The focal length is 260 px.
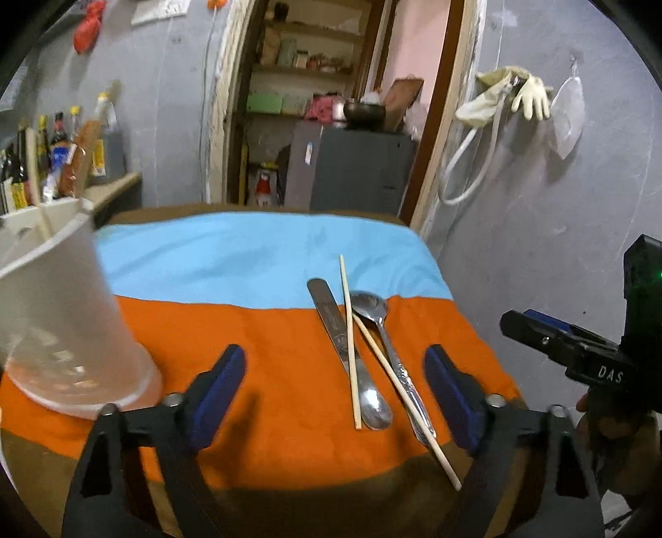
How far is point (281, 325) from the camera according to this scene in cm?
20.9

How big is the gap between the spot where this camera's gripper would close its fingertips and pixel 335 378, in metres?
0.059

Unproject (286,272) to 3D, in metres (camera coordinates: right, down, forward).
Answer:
(-0.047, -0.008, 0.260)

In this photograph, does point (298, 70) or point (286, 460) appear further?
point (298, 70)

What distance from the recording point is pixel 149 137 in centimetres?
46.6

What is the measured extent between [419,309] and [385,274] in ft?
0.192

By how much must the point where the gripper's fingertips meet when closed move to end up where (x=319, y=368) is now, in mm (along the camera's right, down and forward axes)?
(-9, 32, 50)

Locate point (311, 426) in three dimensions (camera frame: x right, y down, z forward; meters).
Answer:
(-0.013, 0.093, 0.141)

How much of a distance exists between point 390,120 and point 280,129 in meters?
0.889

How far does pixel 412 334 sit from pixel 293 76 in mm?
1996

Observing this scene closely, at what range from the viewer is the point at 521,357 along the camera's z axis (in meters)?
0.581

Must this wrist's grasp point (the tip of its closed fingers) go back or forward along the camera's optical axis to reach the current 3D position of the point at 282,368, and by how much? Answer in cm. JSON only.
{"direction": "forward", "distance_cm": 4.4}

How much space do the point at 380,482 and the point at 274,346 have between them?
0.126 meters

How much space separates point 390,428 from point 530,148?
814mm

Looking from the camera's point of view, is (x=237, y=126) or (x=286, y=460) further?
(x=237, y=126)

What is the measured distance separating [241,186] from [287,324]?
157.3cm

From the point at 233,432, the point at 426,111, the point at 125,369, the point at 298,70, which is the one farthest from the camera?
the point at 298,70

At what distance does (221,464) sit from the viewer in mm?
107

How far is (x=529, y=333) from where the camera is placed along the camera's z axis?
5.06 inches

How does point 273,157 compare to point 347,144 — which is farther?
point 273,157

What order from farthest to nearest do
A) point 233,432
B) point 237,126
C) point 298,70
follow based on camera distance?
point 298,70 → point 237,126 → point 233,432

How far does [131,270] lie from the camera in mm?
200

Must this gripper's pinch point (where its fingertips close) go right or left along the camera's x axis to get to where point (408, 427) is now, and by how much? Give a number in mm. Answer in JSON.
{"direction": "right", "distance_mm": 54}

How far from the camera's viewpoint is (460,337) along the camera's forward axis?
0.239 m

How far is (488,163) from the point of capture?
0.633m

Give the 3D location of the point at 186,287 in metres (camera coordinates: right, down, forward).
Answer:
(-0.136, 0.007, 0.210)

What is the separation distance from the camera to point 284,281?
251 mm
